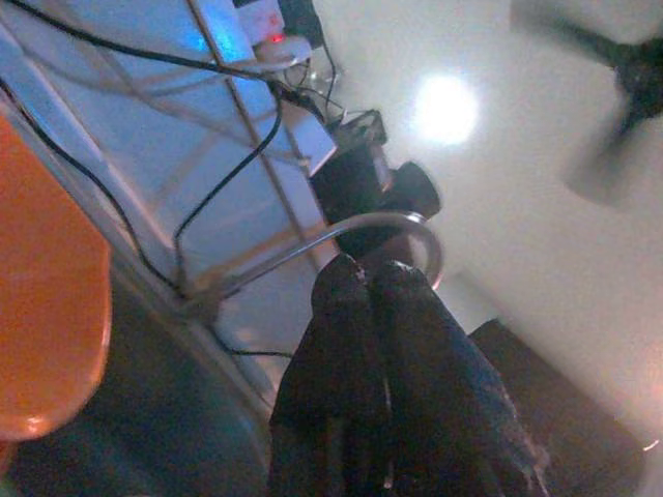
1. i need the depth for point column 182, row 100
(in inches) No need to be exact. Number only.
17
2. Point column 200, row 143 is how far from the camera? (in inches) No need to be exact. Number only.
19
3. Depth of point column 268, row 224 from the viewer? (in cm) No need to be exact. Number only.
56
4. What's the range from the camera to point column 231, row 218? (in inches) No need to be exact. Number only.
21
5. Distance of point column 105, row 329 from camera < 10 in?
Yes
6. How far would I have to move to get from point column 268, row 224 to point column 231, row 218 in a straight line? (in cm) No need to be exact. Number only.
5
